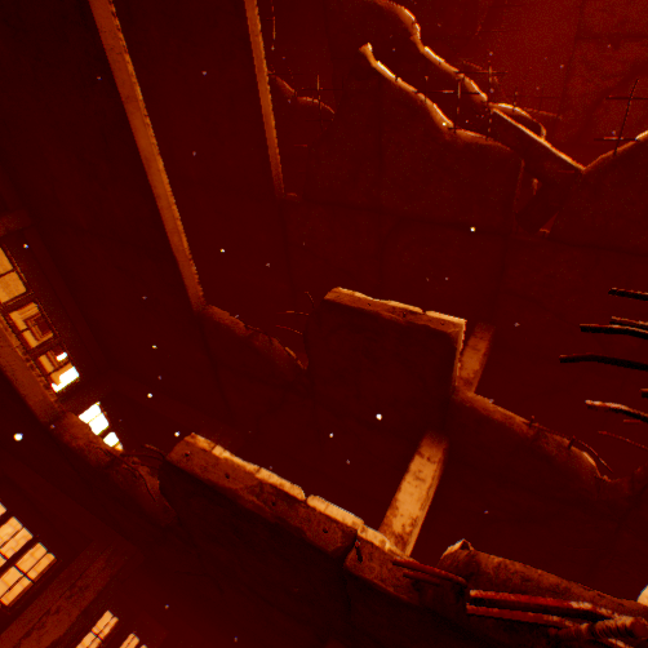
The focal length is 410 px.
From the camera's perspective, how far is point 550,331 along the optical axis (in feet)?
25.3

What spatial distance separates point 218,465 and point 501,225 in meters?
5.97

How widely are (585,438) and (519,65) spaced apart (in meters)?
11.5

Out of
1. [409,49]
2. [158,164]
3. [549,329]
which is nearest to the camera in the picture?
[158,164]

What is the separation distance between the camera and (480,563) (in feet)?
6.57

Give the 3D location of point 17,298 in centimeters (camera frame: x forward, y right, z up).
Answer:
(1007, -716, 62)

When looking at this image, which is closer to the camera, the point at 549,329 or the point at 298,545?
the point at 298,545

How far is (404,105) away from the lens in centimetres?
676

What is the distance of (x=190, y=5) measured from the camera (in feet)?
25.5

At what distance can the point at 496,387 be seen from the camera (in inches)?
363

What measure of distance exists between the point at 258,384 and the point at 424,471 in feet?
12.9

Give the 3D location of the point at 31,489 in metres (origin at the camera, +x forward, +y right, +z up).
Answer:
(9.66, -6.42, -3.63)

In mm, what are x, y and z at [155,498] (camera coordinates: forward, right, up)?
(5553, -2148, -2234)

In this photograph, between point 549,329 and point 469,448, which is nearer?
point 469,448

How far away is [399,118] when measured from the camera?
6956mm

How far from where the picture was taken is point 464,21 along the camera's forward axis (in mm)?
10421

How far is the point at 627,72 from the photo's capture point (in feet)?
30.4

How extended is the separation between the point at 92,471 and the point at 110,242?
14.5 feet

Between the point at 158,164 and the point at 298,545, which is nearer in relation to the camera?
the point at 298,545

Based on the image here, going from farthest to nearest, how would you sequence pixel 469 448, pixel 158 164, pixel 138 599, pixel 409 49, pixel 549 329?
pixel 138 599
pixel 409 49
pixel 549 329
pixel 158 164
pixel 469 448

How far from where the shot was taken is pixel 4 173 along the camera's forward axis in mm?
8970

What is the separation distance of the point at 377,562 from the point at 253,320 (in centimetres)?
999

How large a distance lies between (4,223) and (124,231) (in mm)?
3395
